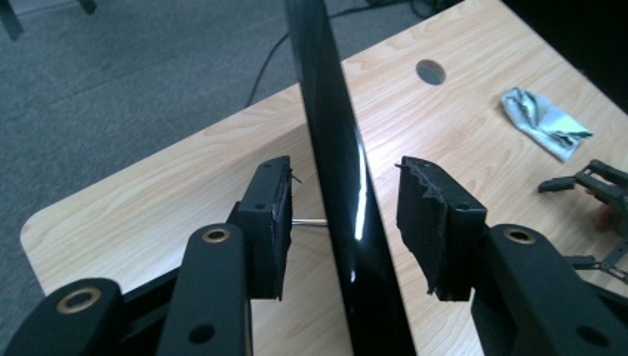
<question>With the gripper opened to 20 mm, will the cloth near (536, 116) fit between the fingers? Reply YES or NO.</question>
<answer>NO</answer>
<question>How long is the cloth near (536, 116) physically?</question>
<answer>121 mm</answer>
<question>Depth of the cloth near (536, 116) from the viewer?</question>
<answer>464 mm</answer>
